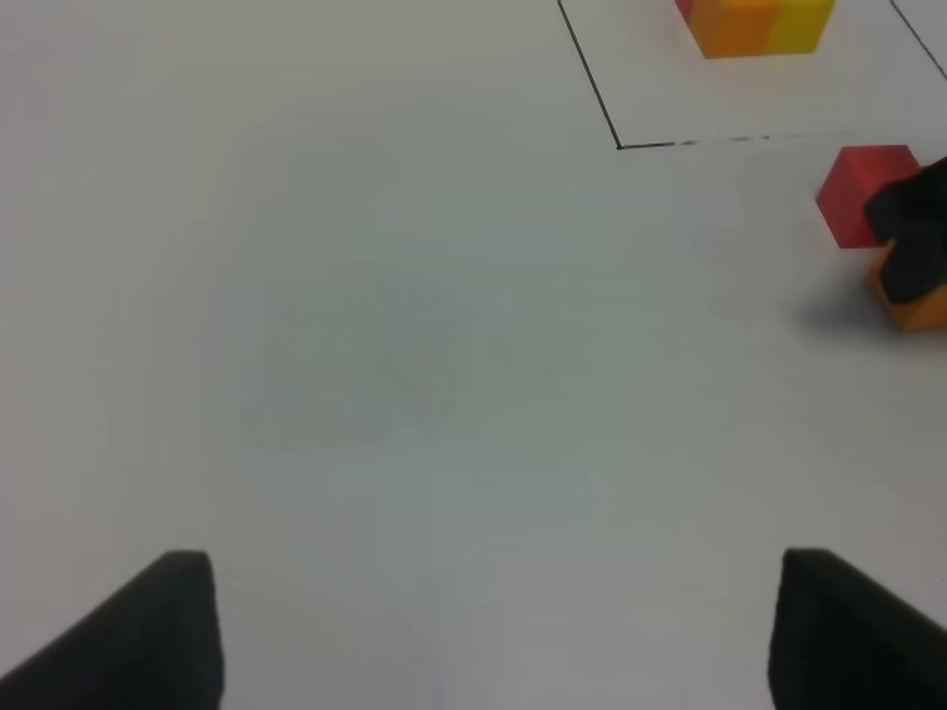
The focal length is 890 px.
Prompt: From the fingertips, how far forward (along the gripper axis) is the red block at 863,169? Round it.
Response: 0.38 meters.

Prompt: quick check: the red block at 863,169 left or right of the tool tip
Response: Right.

